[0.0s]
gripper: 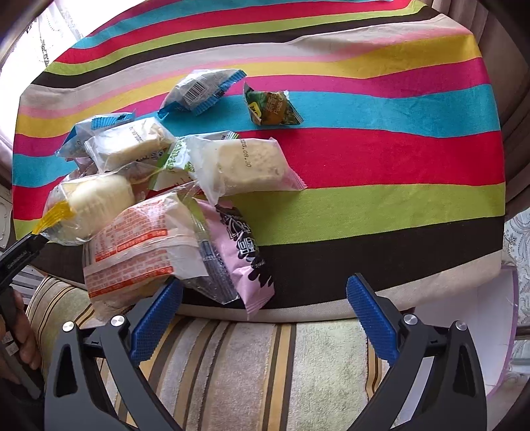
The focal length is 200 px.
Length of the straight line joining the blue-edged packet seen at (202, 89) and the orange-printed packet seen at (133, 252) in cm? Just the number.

15.3

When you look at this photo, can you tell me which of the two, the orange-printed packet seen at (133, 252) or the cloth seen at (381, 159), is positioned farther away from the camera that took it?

cloth

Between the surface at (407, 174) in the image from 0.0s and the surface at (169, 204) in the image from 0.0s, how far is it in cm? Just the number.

18.0

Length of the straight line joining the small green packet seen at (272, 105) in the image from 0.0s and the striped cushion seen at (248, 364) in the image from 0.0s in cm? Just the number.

17.7

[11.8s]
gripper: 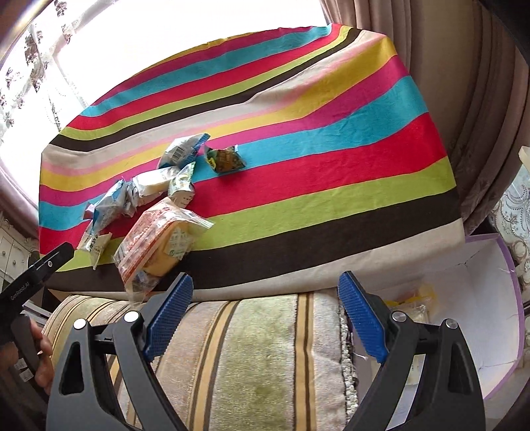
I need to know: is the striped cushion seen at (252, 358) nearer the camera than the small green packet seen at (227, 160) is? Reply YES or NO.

YES

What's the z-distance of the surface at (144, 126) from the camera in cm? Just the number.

41.7

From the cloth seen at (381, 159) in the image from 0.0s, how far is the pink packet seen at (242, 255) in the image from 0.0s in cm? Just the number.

13.8

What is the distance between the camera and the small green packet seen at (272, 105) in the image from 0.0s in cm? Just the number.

13.6

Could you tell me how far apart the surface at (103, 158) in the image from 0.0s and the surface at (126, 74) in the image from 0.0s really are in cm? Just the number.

31.6

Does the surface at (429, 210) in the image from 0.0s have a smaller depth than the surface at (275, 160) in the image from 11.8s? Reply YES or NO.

YES

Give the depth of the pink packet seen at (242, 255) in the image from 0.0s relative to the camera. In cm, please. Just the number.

10.0

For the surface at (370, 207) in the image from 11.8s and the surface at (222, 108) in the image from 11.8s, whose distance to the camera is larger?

surface at (222, 108) in the image from 11.8s

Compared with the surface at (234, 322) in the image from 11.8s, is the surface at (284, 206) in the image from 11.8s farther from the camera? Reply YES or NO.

YES

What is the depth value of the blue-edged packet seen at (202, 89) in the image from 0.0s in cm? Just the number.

15.2

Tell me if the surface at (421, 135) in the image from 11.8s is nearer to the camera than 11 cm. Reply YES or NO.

NO

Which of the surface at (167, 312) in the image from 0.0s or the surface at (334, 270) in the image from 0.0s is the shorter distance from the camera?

surface at (167, 312) in the image from 0.0s

